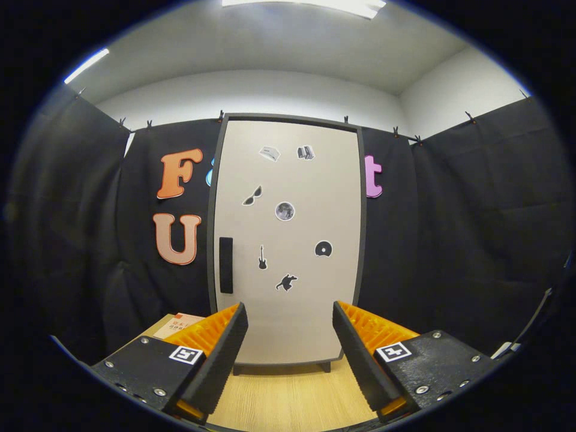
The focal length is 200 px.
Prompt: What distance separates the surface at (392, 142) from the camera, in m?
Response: ~1.203 metres

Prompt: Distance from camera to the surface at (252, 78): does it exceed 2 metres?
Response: no

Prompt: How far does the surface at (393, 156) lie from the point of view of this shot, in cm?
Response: ~119.3 centimetres

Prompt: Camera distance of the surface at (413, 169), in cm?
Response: ~114.0 centimetres

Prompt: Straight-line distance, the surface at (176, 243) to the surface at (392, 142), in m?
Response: ~1.615 metres

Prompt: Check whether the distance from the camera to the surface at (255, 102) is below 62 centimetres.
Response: no

